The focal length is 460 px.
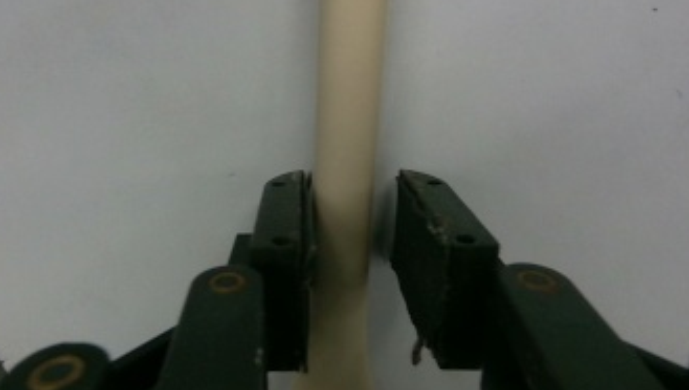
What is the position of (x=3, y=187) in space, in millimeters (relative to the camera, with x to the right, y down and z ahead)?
(-101, -2, 128)

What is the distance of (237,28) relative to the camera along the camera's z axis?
0.12 metres

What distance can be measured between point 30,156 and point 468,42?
0.13 metres

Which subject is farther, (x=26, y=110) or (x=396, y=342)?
(x=396, y=342)

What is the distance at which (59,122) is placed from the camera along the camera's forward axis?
125 mm

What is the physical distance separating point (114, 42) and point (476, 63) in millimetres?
104

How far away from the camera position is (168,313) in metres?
0.15

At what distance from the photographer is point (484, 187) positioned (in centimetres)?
14.6

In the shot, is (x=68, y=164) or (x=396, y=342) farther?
(x=396, y=342)

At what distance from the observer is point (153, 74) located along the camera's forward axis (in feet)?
0.41

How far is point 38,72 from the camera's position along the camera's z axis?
0.395ft

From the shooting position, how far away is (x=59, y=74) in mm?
121

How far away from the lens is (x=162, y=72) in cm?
12.5

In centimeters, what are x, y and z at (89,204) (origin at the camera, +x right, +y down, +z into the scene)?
(-7.7, 0.3, 13.2)

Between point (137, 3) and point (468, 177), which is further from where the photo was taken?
point (468, 177)

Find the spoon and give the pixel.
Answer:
(348, 114)

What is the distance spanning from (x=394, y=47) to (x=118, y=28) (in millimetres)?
78

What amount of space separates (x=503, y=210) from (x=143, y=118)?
11.4cm
